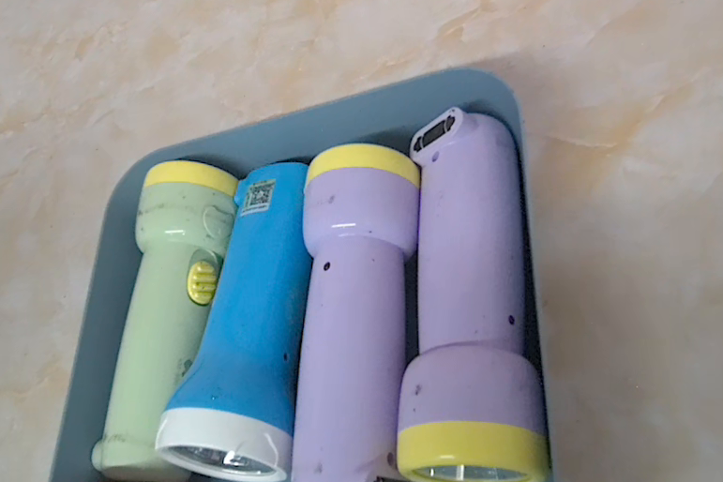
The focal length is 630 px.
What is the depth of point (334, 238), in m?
0.229
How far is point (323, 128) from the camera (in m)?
0.262
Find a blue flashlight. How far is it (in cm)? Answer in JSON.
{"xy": [227, 421], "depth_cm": 21.2}
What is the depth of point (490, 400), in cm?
18.3
